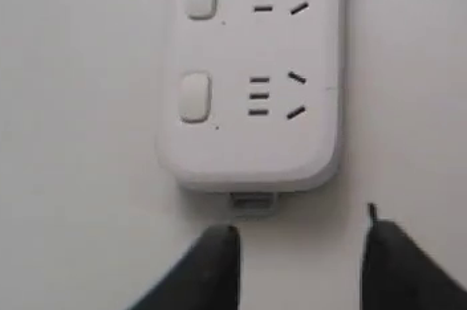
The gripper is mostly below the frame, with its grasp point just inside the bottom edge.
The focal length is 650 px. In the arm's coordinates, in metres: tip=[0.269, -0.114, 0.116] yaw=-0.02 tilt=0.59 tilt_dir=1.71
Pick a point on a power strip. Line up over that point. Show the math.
Power strip: at (252, 100)
Going straight down, the gripper lands at: (336, 282)
Gap right in the image ≈ -0.030 m
Gap up in the image ≈ 0.067 m
Image right, in the arm's axes = (cos(yaw), sin(yaw)) = (cos(-0.02), sin(-0.02)) = (1.000, -0.020)
Image up, in the arm's axes = (-sin(yaw), cos(yaw)) = (0.020, 1.000)
Move = gap right × image right + gap up × image up = -0.030 × (1.000, -0.020) + 0.067 × (0.020, 1.000) = (-0.029, 0.068) m
Target = tip + move = (0.269, -0.114) + (-0.029, 0.068) = (0.240, -0.046) m
Length of the move = √((-0.029)² + 0.068²) = 0.074 m
Lined up to begin with (within 0.02 m)? 0.074 ≥ 0.02, so no
